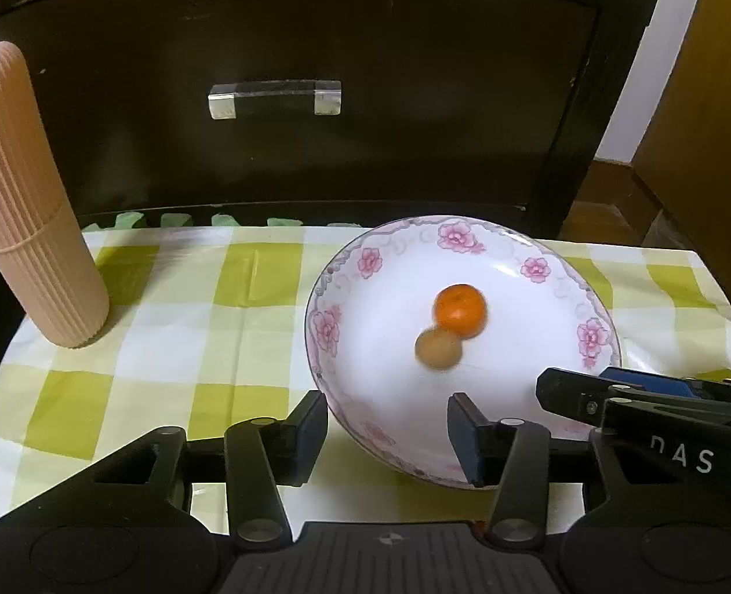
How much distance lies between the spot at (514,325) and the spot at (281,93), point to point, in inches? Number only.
8.4

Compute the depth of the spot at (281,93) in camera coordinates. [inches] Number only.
10.2

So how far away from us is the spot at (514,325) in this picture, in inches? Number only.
10.5

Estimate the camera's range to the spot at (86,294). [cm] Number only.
22.5

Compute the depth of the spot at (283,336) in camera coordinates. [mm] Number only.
258

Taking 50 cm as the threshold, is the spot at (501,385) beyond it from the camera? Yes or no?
no

